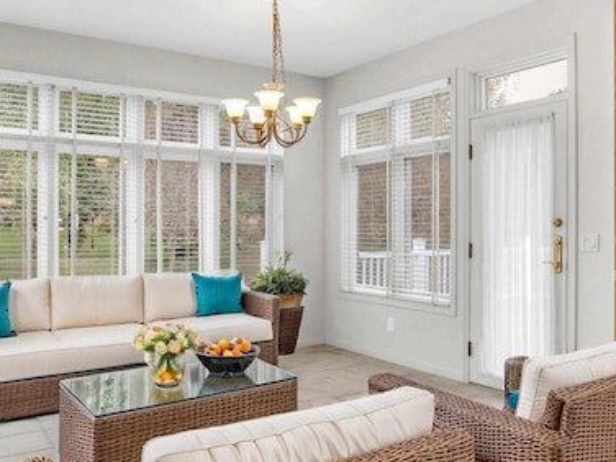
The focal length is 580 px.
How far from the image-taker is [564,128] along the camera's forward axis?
4021 mm

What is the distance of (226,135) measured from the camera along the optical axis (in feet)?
18.6

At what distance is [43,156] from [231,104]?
1.99 metres

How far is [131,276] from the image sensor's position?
4.91 metres

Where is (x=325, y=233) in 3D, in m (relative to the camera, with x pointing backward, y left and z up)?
(-6.29, -0.18, -0.02)

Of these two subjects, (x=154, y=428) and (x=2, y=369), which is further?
(x=2, y=369)

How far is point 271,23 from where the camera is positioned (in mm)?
4611

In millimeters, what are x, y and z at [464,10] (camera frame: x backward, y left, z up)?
(-4346, -1156, 1636)

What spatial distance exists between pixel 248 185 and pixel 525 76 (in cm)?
272

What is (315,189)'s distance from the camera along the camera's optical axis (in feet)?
20.4

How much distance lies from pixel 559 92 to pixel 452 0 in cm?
98

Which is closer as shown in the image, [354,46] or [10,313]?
[10,313]

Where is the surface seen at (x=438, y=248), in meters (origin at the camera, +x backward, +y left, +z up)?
(-4.98, -1.10, -0.14)

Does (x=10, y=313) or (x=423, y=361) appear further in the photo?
(x=423, y=361)

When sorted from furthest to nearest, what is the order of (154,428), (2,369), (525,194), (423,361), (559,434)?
(423,361)
(525,194)
(2,369)
(154,428)
(559,434)

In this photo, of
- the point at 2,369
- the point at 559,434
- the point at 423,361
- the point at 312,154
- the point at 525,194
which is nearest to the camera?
the point at 559,434

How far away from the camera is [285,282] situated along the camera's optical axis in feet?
17.9

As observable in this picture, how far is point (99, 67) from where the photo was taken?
4949 mm

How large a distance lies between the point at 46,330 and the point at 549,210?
3774 millimetres

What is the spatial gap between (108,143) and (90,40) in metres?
0.89

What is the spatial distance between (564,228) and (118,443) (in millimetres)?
3131

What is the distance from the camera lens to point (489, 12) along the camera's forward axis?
4377 mm

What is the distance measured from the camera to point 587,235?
3870 mm
